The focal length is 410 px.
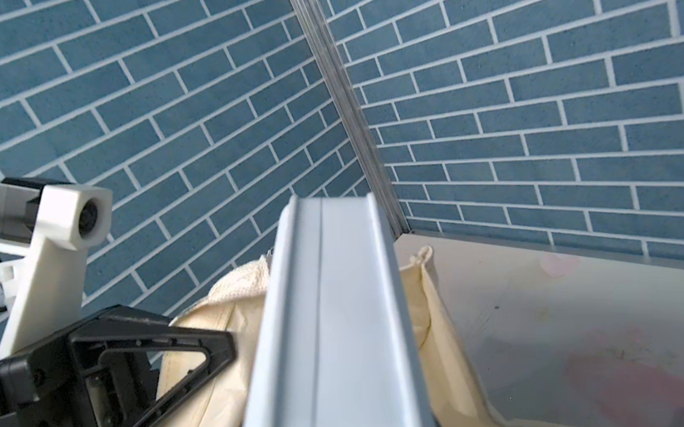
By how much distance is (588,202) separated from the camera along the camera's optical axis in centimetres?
58.8

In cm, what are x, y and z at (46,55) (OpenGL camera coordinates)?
(-37.3, 18.7, -48.4)

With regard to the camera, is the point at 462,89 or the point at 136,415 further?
the point at 462,89

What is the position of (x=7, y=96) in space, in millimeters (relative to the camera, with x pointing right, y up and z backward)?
(-403, 132, -463)

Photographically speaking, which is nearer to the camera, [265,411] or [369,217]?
[265,411]

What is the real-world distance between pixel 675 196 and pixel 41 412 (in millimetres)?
642

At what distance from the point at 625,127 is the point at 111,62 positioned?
671 millimetres

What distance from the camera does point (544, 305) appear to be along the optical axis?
563 mm

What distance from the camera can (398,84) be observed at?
2.277 ft

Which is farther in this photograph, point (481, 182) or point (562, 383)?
point (481, 182)

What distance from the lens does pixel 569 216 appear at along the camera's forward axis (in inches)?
24.48

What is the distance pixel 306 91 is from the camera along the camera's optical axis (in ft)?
2.459

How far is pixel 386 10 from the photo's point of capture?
62.2 cm

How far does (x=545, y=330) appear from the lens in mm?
530

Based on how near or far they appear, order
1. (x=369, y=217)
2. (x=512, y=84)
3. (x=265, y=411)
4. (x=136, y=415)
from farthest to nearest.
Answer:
(x=512, y=84) > (x=136, y=415) > (x=369, y=217) > (x=265, y=411)

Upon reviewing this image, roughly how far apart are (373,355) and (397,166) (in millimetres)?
756

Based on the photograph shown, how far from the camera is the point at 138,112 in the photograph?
1.845ft

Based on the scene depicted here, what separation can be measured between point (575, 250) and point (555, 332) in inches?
6.84

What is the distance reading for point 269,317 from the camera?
0.242 feet

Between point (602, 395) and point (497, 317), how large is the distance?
153 mm

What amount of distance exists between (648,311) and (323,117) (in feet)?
1.838

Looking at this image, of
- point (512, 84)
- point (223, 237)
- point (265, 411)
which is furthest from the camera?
point (223, 237)

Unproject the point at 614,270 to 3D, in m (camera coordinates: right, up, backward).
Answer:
(0.362, -0.068, -0.563)
